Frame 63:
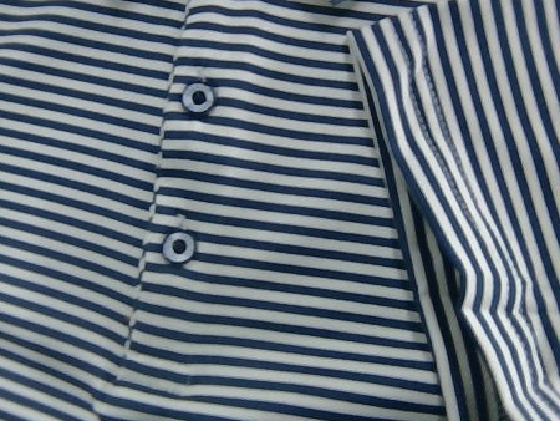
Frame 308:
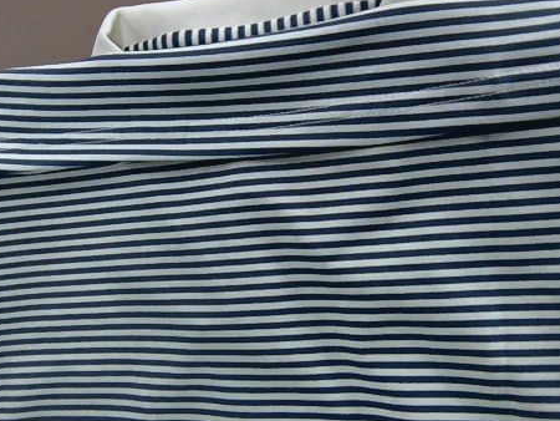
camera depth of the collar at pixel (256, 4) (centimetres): 28.0
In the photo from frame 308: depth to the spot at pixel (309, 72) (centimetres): 26.2
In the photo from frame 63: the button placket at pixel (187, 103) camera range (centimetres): 19.1
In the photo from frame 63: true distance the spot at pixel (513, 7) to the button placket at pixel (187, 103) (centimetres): 10.9
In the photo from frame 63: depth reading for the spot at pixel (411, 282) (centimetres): 17.8
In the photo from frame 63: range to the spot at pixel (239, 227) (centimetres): 18.7
